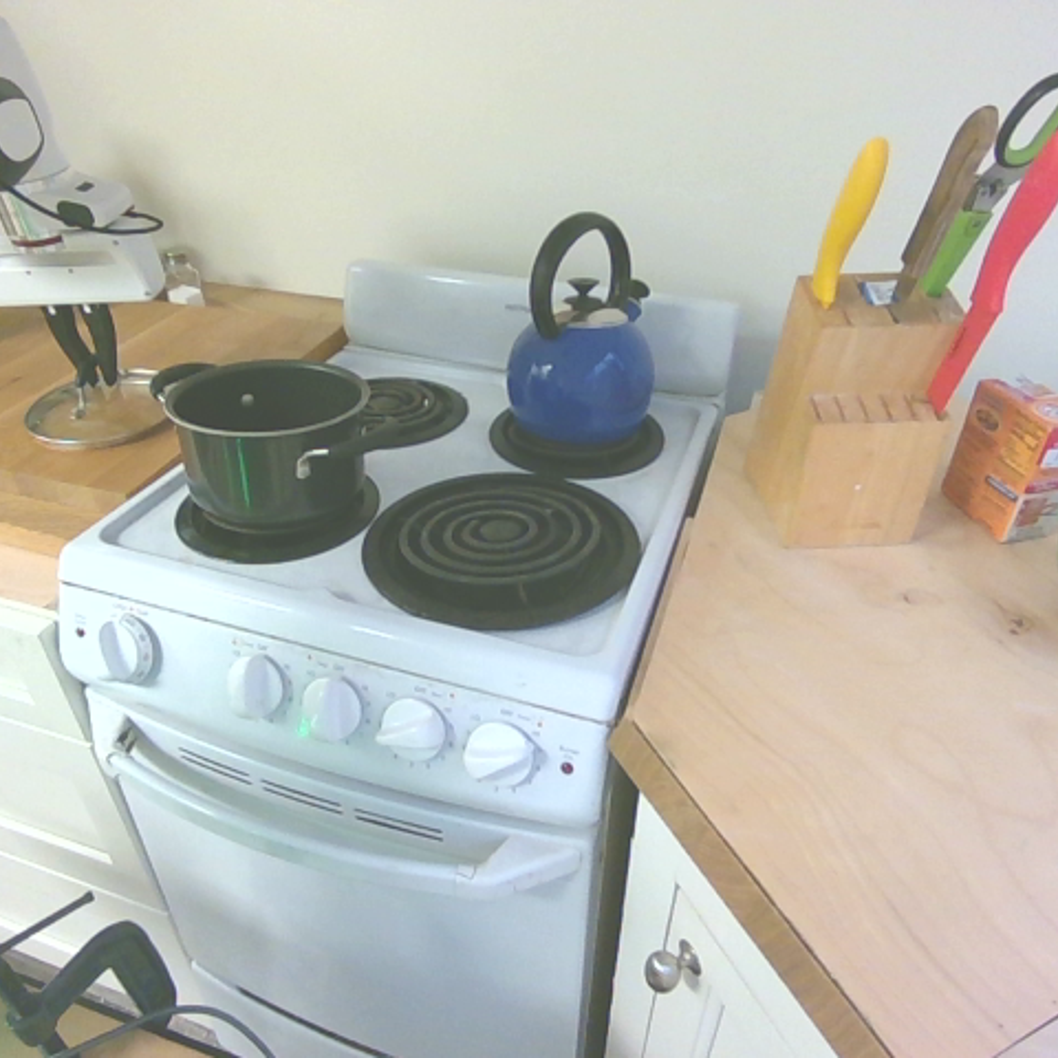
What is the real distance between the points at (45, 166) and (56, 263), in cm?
9.4
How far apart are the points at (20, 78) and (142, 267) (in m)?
0.175
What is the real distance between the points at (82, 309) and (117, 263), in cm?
7.7
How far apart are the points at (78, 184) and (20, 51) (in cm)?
11.1
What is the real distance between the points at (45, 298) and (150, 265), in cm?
11.8
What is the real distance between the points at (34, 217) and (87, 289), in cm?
8.2
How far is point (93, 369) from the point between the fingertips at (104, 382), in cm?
1.7
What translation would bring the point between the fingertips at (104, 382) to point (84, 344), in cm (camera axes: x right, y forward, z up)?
-1.2, -1.9, 3.7
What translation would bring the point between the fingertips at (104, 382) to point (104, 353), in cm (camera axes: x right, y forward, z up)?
1.6, -3.4, 2.4
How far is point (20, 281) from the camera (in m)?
0.846
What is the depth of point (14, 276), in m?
0.844
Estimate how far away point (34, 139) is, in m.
0.721
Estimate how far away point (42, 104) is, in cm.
76.2
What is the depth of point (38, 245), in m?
0.808
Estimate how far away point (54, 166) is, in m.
0.780
